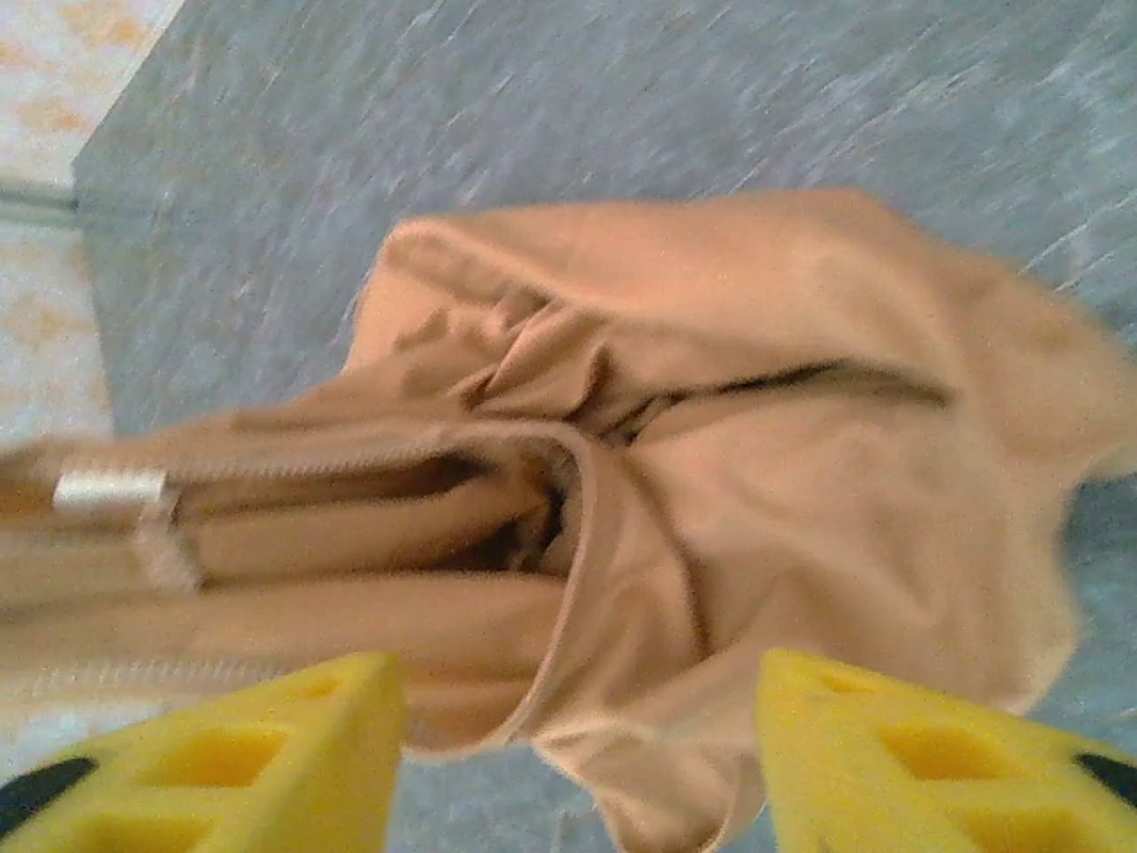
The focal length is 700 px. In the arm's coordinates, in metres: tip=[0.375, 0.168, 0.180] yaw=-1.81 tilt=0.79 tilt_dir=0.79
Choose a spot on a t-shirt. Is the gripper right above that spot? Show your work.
T-shirt: at (764, 445)
Spot straight below the gripper: (860, 533)
Offset right in the picture: about -0.026 m
Offset up in the picture: about 0.021 m
Picture right, in the arm's axes = (cos(yaw), sin(yaw)) = (cos(-1.81), sin(-1.81)) = (-0.237, -0.972)
Picture up, in the arm's axes = (-sin(yaw), cos(yaw)) = (0.972, -0.237)
Move = offset right * picture right + offset up * picture up = -0.026 * (-0.237, -0.972) + 0.021 * (0.972, -0.237) = (0.027, 0.020) m
Target = tip + move = (0.375, 0.168) + (0.027, 0.020) = (0.402, 0.188) m
Length of the move = sqrt(0.027^2 + 0.020^2) = 0.034 m
Lined up (within 0.02 m)? 0.034 >= 0.02, so no
